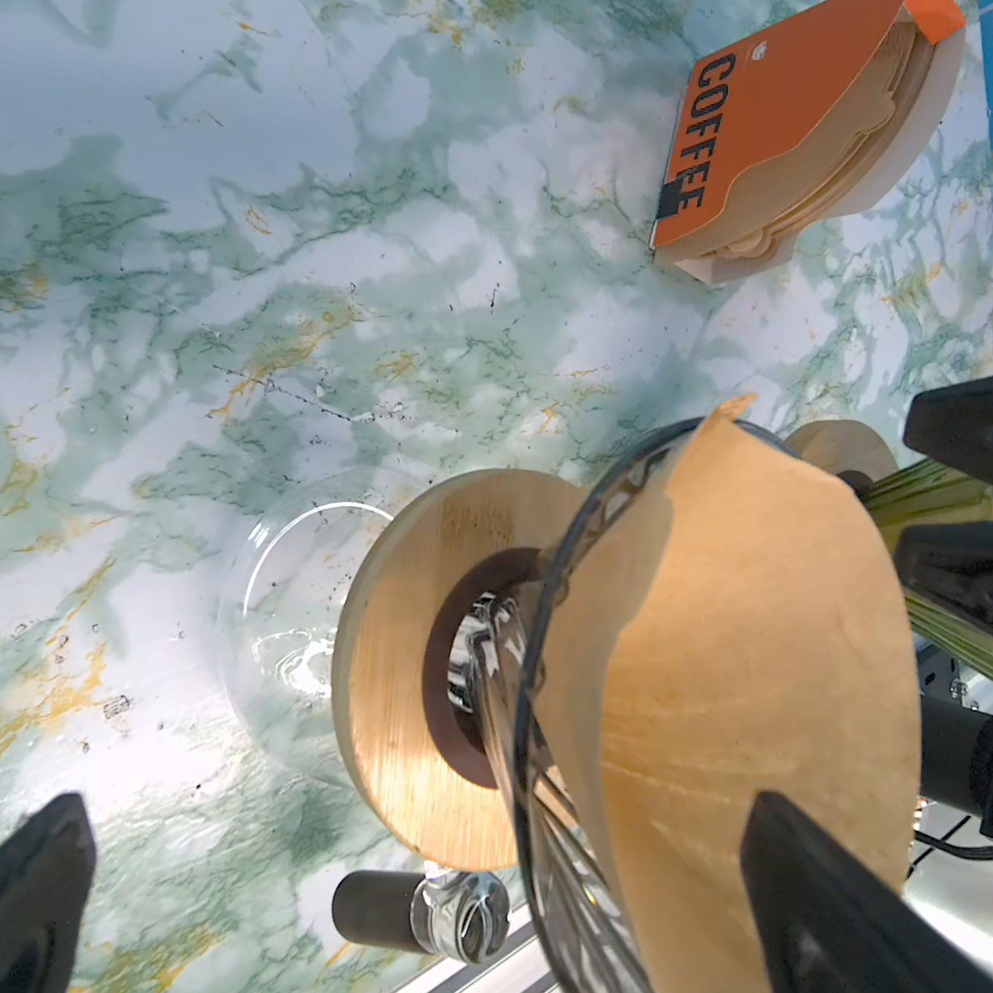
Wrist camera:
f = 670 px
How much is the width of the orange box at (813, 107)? Roughly 10.1 cm.
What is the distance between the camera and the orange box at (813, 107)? The depth is 31.2 cm.
